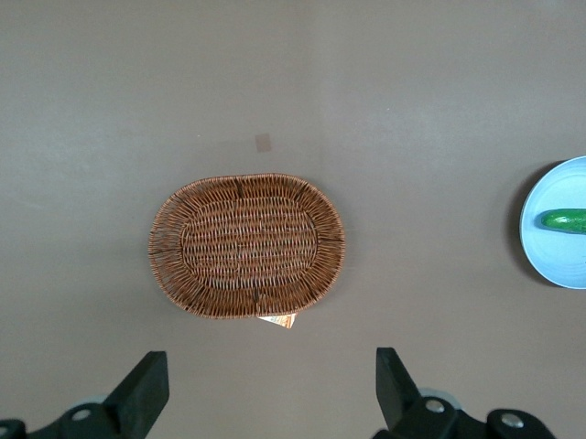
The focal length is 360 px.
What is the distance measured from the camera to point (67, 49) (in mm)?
533

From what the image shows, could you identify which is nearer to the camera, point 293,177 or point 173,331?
point 293,177

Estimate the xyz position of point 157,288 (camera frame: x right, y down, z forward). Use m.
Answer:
(-0.227, 0.106, 0.584)

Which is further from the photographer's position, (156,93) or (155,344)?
(155,344)

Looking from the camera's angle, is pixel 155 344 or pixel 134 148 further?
pixel 155 344

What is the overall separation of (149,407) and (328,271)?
45.3cm

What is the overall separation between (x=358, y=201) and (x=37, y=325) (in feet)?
1.861

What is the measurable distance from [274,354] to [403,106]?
45.9 centimetres

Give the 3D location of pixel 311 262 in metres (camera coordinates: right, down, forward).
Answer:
(0.026, 0.061, 0.575)

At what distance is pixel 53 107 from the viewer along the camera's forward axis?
54.4 cm

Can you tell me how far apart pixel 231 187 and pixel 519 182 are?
46.9 centimetres

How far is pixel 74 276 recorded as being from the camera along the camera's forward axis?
57.5 cm

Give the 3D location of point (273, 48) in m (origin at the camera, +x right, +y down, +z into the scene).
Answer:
(-0.034, -0.270, 0.541)

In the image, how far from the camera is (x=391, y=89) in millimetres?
553

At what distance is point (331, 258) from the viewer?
1.834 feet

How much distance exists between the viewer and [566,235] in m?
0.587

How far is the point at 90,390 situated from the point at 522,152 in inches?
32.94

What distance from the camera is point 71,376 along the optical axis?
595 millimetres

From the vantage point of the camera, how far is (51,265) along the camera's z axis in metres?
0.572

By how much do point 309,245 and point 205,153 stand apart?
0.221 metres

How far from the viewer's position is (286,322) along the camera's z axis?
593mm
